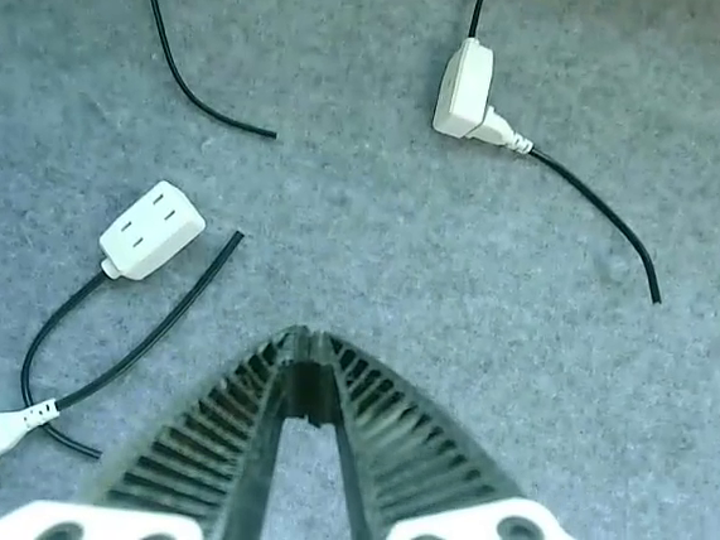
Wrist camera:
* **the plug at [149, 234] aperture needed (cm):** 3.4
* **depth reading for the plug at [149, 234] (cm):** 29.6
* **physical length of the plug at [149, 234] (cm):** 5.7
